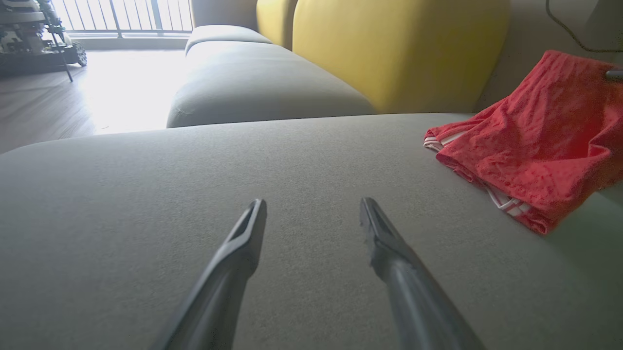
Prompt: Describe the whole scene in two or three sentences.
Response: A gripper's two grey fingers reach over a grey sofa seat with yellow back cushions behind it. A crumpled piece of red fabric with white stripes lies on the right, with the tip of something metallic touching it. In the background, bright light falls on the floor near a railing, and some dark equipment stands at the left.

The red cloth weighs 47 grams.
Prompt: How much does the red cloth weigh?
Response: The red cloth weighs 47 grams.

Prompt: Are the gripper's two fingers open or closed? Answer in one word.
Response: Open

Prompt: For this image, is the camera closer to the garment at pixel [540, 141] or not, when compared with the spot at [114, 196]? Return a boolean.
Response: False

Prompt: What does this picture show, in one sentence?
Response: It shows a gripper above a grey and yellow sofa, with a piece of red cloth on the right side.

